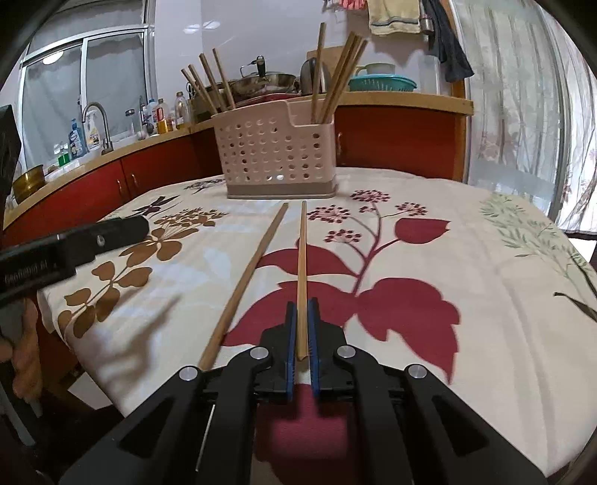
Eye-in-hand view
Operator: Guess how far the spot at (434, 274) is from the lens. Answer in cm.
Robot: around 15.9 cm
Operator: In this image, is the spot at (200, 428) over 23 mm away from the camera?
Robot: yes
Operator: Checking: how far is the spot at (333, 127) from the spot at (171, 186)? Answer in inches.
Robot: around 19.6 in
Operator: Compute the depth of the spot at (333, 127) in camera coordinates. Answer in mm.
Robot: around 280 mm
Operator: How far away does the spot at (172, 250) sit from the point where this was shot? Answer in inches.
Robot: around 9.3 in
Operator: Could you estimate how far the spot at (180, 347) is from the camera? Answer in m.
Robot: around 0.125 m
